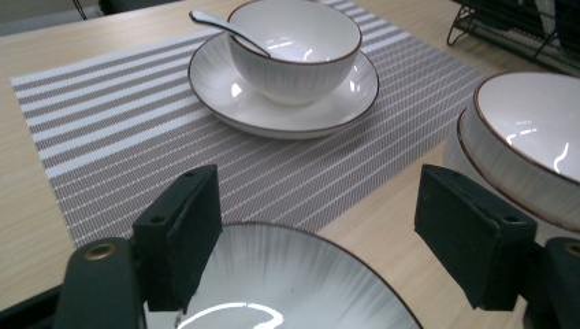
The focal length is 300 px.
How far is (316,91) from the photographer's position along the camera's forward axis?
0.24 meters

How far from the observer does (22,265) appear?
7.14 inches

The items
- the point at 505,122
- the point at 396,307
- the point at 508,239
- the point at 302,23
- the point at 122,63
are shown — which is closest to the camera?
the point at 508,239

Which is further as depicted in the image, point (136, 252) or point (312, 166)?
point (312, 166)

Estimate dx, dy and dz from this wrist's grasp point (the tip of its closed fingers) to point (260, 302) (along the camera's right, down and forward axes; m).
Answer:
(-0.026, 0.070, 0.054)

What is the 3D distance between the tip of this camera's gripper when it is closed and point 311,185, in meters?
0.13

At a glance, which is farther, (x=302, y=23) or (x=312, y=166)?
(x=302, y=23)

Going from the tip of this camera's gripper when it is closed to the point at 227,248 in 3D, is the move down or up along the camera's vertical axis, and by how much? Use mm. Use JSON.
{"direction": "down", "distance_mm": 40}

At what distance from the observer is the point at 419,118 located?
1.003 feet

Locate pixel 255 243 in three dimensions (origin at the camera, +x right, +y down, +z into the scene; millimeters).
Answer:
(-20, 45, 169)

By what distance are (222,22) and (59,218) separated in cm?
18.1

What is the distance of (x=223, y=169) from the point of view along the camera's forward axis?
0.793 ft

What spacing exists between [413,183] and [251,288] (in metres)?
0.16

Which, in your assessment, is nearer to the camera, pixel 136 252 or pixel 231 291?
pixel 136 252

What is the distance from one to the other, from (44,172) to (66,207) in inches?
1.67

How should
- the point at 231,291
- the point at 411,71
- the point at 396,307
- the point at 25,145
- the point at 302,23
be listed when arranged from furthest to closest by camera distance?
the point at 411,71, the point at 302,23, the point at 25,145, the point at 231,291, the point at 396,307

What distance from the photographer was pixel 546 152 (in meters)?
0.21

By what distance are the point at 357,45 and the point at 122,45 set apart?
10.86 inches

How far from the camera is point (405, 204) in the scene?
234 millimetres

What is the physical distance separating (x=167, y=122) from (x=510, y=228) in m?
0.27

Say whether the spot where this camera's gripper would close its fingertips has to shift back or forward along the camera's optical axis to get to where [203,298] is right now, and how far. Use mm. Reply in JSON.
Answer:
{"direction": "forward", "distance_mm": 49}

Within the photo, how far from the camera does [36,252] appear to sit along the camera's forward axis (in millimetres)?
187

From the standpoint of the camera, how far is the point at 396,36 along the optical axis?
16.50 inches

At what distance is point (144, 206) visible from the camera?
214 millimetres

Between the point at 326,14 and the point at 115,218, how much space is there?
25.2 centimetres

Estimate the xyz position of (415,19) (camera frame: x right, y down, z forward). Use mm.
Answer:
(195, -225, 461)

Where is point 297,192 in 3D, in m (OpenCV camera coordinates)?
(0.006, 0.022, 0.233)
